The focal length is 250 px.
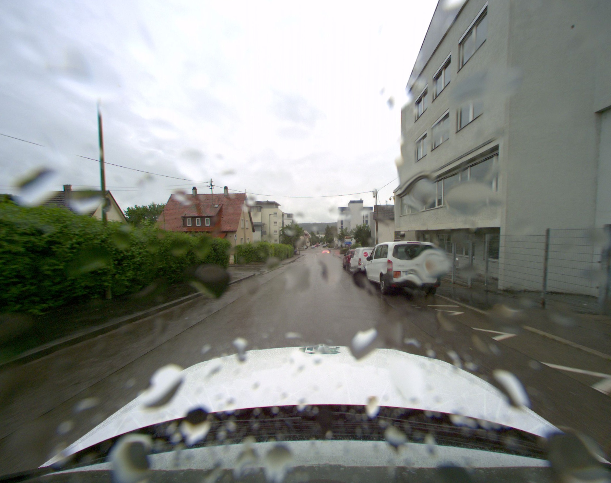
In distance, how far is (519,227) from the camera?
1012 cm

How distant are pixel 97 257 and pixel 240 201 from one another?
2897 cm

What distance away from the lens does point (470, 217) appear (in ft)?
44.0

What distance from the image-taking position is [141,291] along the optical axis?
894 cm

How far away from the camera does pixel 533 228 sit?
995cm

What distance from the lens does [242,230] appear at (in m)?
35.3

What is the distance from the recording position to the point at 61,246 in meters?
6.51

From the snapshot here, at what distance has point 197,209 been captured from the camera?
109 feet

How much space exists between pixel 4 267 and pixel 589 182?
17.3 m

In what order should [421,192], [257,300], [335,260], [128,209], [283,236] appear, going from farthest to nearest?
1. [283,236]
2. [128,209]
3. [335,260]
4. [421,192]
5. [257,300]

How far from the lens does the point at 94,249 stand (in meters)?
6.91

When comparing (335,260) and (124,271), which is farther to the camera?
(335,260)

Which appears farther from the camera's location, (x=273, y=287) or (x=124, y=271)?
(x=273, y=287)

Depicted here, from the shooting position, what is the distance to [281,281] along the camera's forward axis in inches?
520

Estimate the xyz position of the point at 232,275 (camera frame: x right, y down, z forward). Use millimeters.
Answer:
(-4412, 2074, 15589)

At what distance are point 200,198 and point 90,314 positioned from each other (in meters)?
31.0

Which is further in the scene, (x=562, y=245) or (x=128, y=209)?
(x=128, y=209)

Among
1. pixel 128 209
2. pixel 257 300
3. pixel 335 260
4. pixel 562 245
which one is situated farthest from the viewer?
pixel 128 209

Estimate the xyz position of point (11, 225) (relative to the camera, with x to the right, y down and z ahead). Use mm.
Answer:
(-5724, -295, 5192)

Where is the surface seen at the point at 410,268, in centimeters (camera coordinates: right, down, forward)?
(354, 89, 835)

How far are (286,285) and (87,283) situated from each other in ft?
22.2

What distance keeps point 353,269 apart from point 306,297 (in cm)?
820

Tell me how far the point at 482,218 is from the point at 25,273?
53.5 feet
